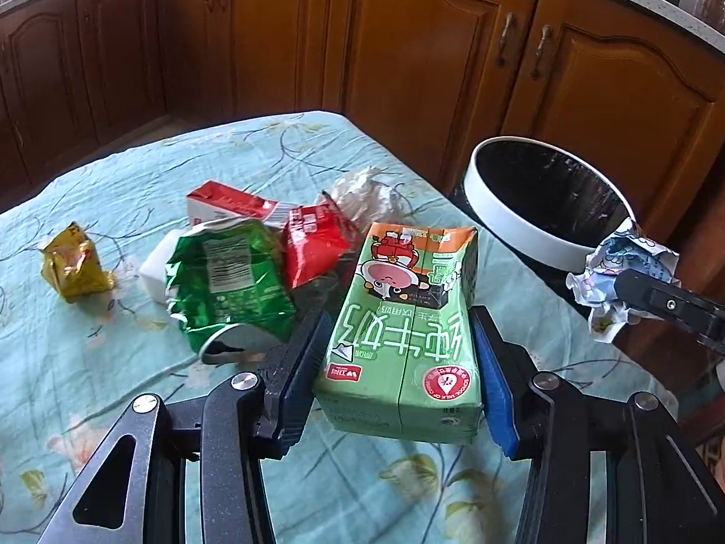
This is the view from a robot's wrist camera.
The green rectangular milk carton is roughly 0.042 metres across.
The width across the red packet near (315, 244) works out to 0.045 metres.
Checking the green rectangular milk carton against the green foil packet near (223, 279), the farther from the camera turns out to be the green foil packet.
